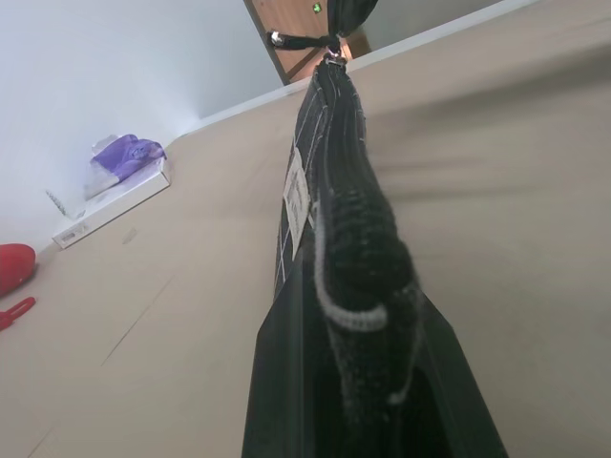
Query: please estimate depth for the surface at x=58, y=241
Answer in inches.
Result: 21.5 inches
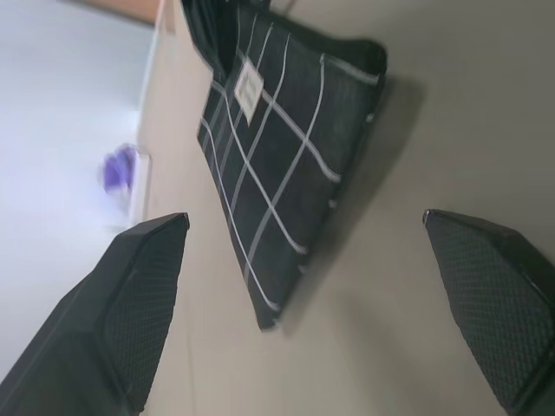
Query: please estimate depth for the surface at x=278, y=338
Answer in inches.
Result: 7.2 inches
